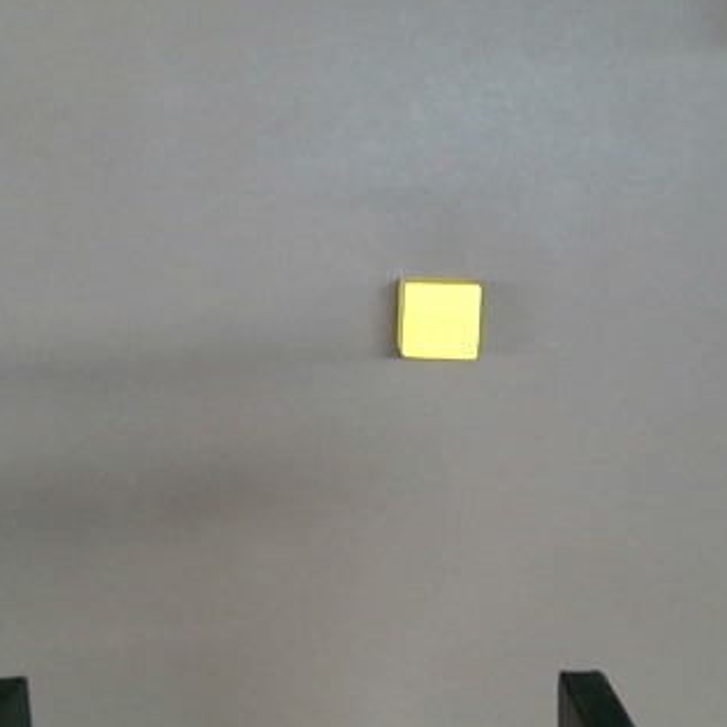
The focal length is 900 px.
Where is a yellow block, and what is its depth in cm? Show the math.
Position in the image: (438, 316)
Edges: (399, 319), (480, 319)
Span in the image = 480 - 399 = 81 px
Actual span ≈ 5.3 cm
Depth = focal length × actual span / span in the image = 900 × 5.3 / 81 = 58.9 cm
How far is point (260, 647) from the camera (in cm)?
68.1
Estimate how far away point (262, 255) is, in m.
0.63
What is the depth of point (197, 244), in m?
0.62
